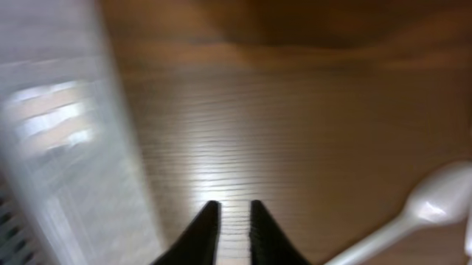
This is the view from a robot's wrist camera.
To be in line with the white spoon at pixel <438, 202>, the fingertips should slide 17 cm right.
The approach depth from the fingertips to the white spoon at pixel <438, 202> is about 8 cm.
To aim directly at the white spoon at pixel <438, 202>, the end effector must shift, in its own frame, down.
